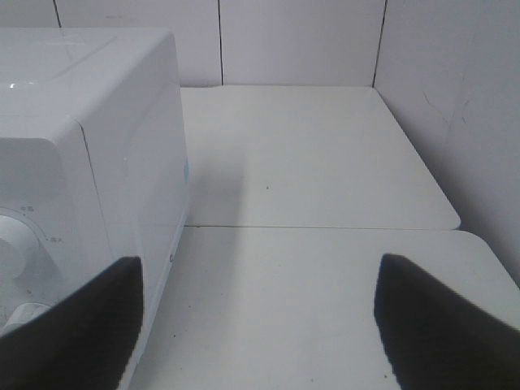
The round button lies to the gripper's left.
The remaining forward travel before the fingers are even with the round button is 113 mm.
